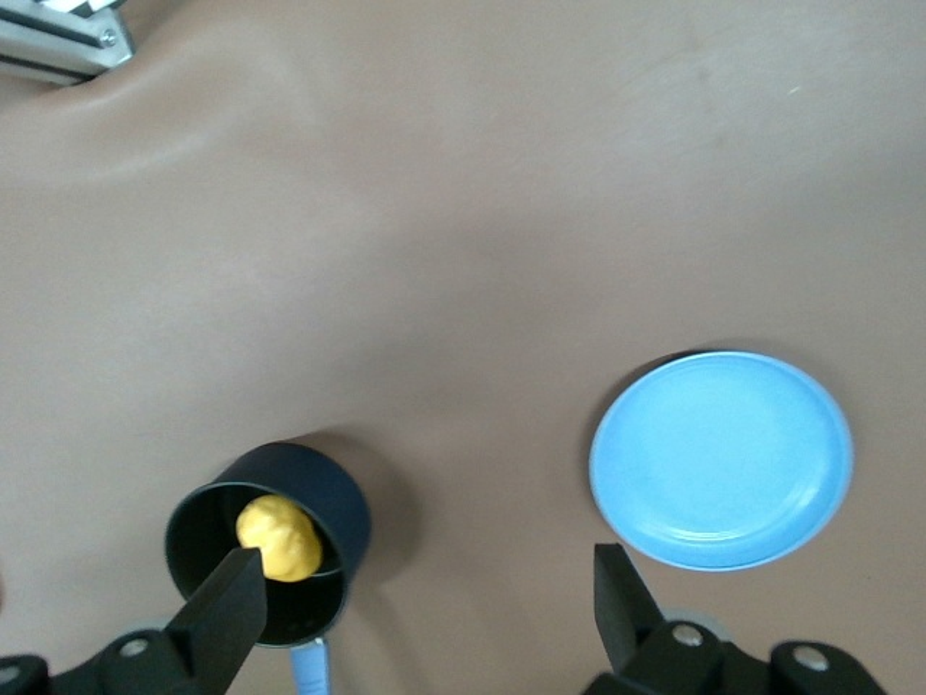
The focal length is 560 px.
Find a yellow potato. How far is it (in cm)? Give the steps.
Location: (271, 524)
Edge pixels: (252, 502), (310, 575)
Span in pixels = √((310 - 252)² + (575 - 502)²) = 93 px
True span ≈ 8.8 cm
Distance = focal length · true span / span in pixels = 560 · 8.8 / 93 = 53.0 cm
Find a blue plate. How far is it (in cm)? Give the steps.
Location: (721, 455)
Edge pixels: (591, 461), (851, 461)
Span in pixels = 851 - 591 = 260 px
True span ≈ 19.9 cm
Distance = focal length · true span / span in pixels = 560 · 19.9 / 260 = 42.9 cm
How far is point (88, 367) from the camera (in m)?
0.55
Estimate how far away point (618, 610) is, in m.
0.12
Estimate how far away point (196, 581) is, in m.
0.52
